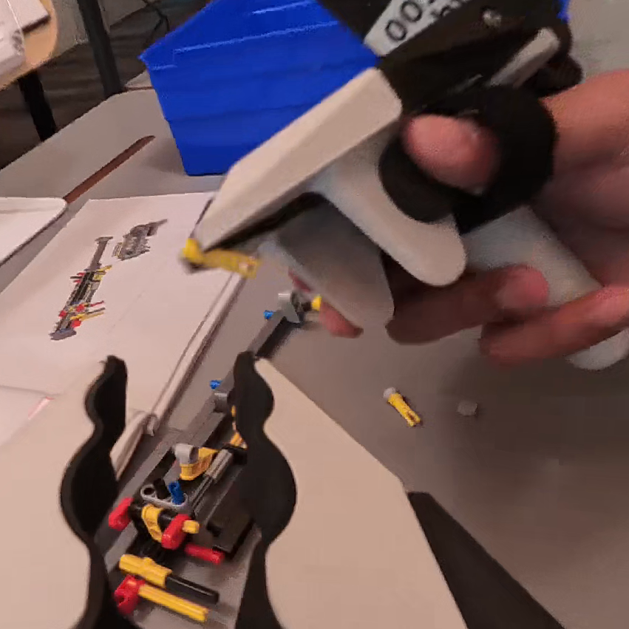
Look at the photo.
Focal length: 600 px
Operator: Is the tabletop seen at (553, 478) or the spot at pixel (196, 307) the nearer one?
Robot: The closer one is the tabletop seen at (553, 478).
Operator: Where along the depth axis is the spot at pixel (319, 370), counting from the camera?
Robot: It's about 12.6 inches away.
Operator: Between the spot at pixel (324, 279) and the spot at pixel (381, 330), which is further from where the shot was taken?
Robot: The more distant is the spot at pixel (381, 330).
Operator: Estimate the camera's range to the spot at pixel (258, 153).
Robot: It's about 6.6 inches away.
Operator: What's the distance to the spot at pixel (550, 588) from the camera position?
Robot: 8.3 inches, roughly.
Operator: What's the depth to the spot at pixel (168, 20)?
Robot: The depth is 186.2 inches.
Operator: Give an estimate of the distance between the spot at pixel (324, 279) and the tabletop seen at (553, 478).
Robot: It's about 5.1 inches.
